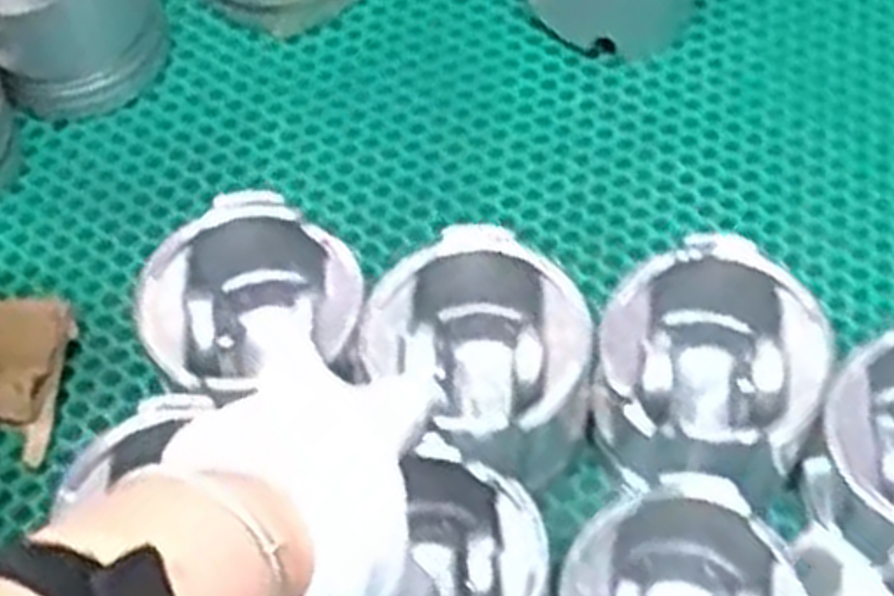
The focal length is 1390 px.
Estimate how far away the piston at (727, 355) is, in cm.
58.6
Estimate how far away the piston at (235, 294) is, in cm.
60.8
